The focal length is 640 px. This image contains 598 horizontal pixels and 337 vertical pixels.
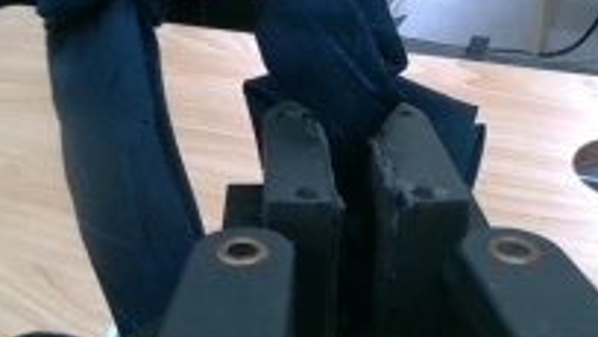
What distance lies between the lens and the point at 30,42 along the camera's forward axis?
0.53 metres

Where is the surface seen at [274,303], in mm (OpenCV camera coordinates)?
(-2, 13, 64)

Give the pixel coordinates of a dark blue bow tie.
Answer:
(315, 48)

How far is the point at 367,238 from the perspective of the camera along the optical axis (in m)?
0.09

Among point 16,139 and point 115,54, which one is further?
point 16,139

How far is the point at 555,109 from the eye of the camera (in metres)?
0.38

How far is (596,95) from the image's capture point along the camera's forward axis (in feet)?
1.26

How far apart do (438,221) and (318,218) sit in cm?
1.4

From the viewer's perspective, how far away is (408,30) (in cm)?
168.5

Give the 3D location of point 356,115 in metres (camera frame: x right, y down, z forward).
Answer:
(0.009, -0.008, 0.098)

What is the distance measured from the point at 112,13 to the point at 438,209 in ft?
0.17

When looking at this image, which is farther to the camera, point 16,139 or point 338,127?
point 16,139

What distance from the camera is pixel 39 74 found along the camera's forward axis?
0.49 metres

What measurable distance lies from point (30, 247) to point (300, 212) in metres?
0.31

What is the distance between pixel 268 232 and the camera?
75mm

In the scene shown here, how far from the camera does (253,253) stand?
73 mm

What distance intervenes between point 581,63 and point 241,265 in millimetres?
1566

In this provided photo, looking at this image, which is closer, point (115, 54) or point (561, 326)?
point (561, 326)
